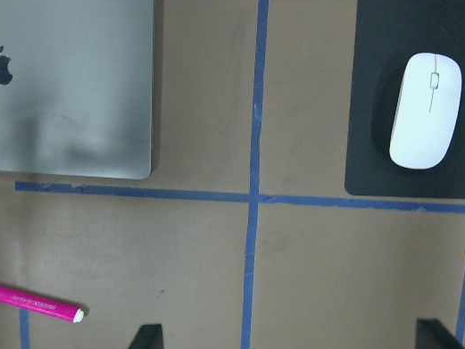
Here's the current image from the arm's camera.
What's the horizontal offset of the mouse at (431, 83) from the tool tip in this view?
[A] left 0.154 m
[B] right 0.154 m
B
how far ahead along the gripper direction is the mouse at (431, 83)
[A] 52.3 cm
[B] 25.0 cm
B
